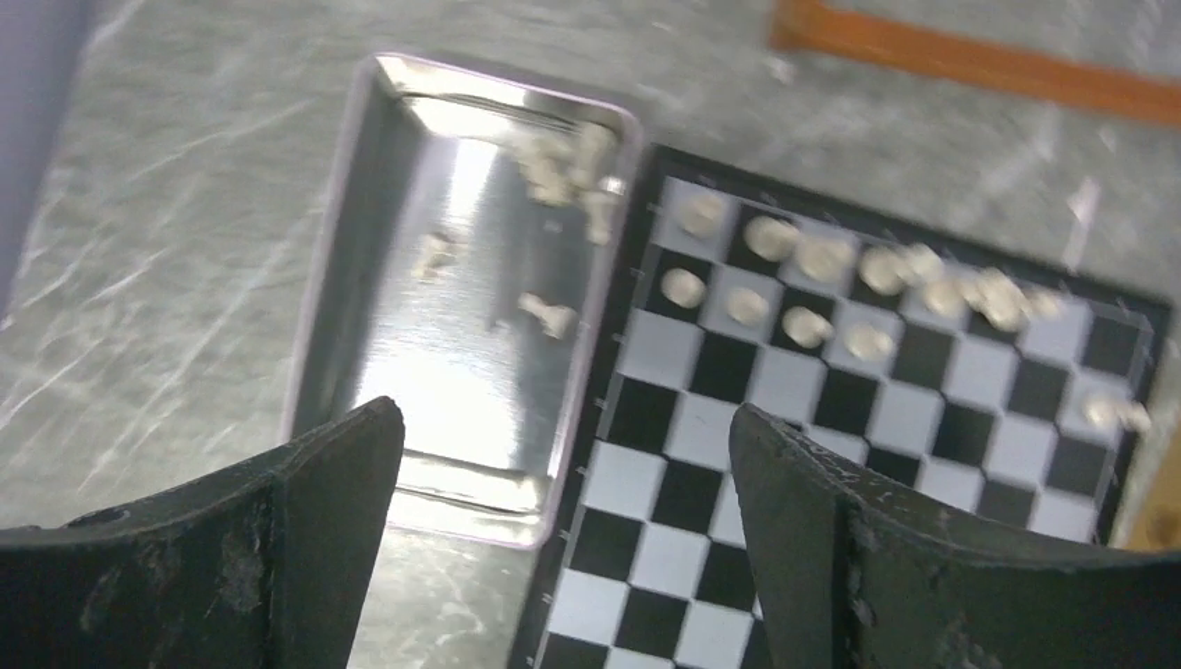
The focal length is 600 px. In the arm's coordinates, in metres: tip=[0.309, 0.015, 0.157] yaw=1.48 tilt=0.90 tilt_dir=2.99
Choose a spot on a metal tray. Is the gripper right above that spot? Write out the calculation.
Metal tray: pixel (419, 333)
Spot straight below the gripper: (554, 376)
Offset right in the picture ≈ -0.066 m
Offset up in the picture ≈ 0.020 m
Picture right, in the arm's axes = (cos(yaw), sin(yaw)) = (cos(1.48), sin(1.48)) = (0.091, 0.996)
Picture up, in the arm's axes = (-sin(yaw), cos(yaw)) = (-0.996, 0.091)
Move = offset right × picture right + offset up × picture up = -0.066 × (0.091, 0.996) + 0.020 × (-0.996, 0.091) = (-0.026, -0.064) m
Target = tip + move = (0.309, 0.015) + (-0.026, -0.064) = (0.283, -0.049) m
Length of the move = √((-0.026)² + (-0.064)²) = 0.069 m
Lined up (within 0.02 m)? 0.069 ≥ 0.02, so no
